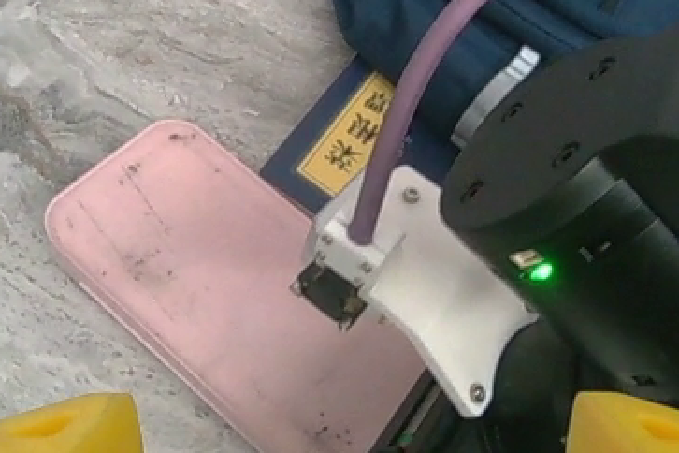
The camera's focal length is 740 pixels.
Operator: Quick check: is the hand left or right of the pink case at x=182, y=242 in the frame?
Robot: right
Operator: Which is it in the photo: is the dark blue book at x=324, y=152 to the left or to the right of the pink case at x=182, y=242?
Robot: right
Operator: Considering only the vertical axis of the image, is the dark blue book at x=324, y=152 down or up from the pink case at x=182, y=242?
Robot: up
